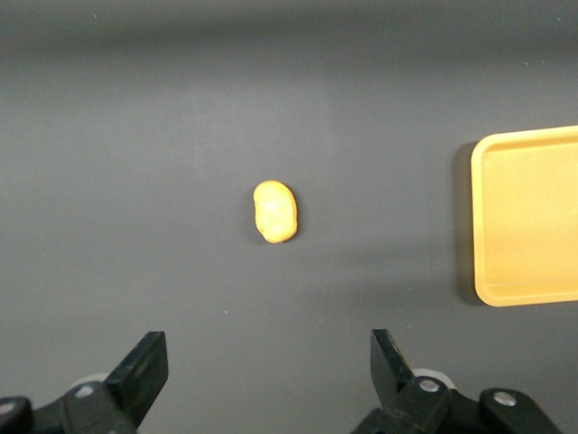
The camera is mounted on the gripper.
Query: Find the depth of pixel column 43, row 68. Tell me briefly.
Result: The estimated depth of pixel column 43, row 68 from the camera is 547 millimetres.
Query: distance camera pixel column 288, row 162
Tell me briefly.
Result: The distance from the camera to pixel column 288, row 162 is 552 millimetres.
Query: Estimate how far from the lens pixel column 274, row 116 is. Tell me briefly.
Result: The estimated depth of pixel column 274, row 116 from the camera is 543 millimetres.
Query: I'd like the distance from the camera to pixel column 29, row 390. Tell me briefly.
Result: Measured from the camera, pixel column 29, row 390 is 621 millimetres away.
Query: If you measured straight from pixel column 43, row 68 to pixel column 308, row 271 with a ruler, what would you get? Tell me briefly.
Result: The 3D distance between pixel column 43, row 68 and pixel column 308, row 271 comes to 529 millimetres.
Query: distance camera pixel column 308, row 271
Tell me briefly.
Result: The range from the camera to pixel column 308, row 271 is 573 millimetres.
